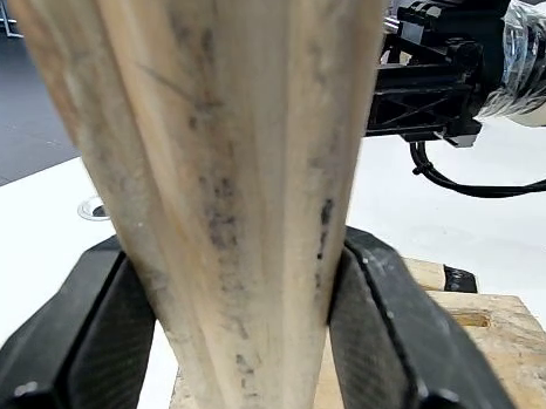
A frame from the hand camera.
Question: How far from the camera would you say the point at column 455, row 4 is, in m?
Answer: 0.178 m

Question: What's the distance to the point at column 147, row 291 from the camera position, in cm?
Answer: 7.2 cm

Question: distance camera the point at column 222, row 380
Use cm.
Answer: 8.8 cm

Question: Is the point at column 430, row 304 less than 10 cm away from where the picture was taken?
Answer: Yes

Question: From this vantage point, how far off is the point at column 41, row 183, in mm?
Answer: 382 mm

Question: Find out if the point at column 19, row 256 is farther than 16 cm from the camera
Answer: Yes

